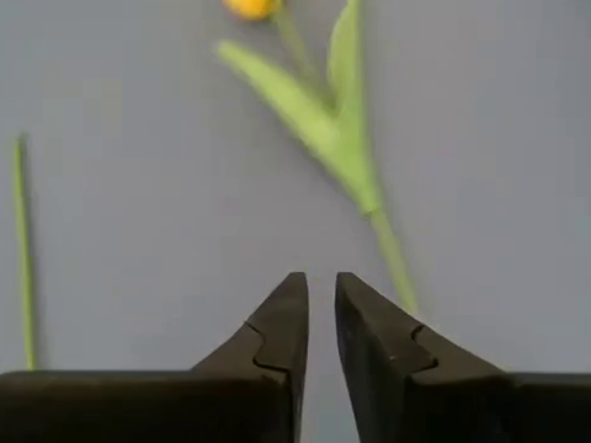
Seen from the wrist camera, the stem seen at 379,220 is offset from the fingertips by 4cm right.
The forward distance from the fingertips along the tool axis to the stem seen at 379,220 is 9cm.
